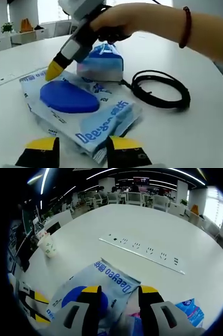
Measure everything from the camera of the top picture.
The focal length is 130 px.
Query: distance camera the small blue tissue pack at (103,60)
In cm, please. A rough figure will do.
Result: ~27 centimetres
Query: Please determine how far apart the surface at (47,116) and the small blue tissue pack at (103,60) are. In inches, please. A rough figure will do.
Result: ~7 inches
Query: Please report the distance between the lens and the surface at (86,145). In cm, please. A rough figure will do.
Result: ~12 centimetres
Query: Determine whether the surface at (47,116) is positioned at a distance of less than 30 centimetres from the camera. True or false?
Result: true
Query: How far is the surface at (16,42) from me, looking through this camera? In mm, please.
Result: ~2299 millimetres
